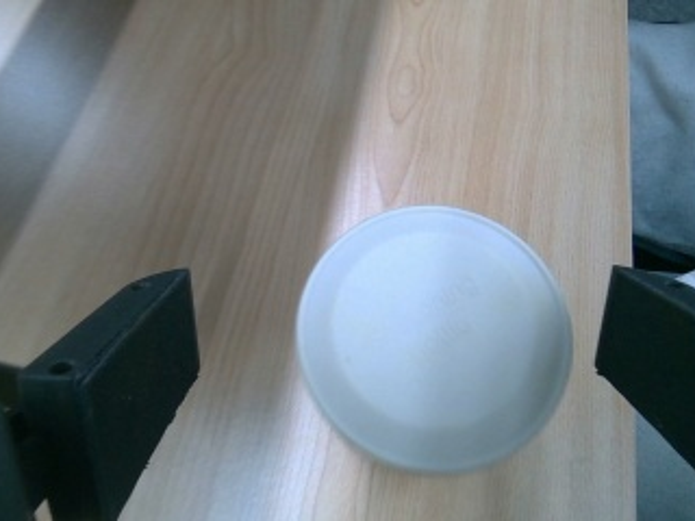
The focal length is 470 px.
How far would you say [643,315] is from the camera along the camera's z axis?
0.283 ft

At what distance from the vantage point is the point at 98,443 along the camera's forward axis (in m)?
0.06

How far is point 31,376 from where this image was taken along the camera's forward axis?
0.189 ft

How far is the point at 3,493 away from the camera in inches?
1.87

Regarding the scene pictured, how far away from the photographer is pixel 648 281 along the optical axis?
0.09 meters

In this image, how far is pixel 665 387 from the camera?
8.2 centimetres

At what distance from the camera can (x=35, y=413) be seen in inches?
2.31

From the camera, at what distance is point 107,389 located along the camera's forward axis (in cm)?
6.3
